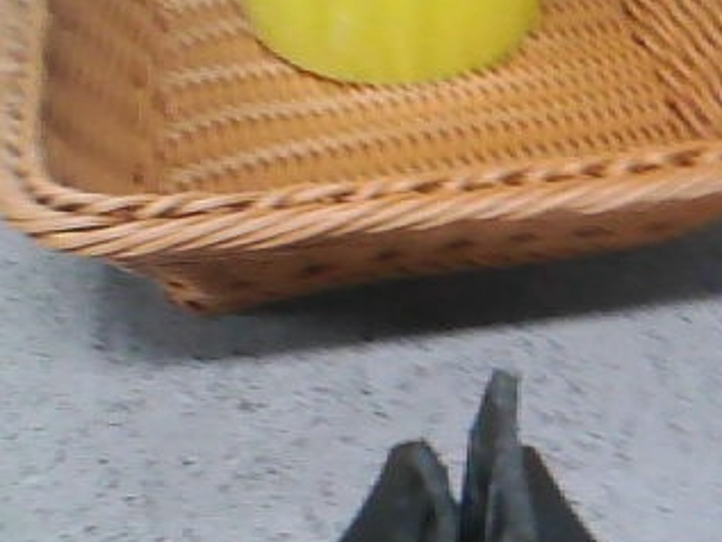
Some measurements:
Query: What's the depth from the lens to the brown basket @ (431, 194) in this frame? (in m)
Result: 0.27 metres
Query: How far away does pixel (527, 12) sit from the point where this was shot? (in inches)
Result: 15 inches
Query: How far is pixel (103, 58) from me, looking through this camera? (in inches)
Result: 14 inches
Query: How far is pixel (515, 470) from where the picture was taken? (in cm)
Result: 10 centimetres
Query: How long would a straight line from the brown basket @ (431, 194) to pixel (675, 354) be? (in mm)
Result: 97 millimetres
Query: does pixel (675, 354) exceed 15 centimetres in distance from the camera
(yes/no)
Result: yes
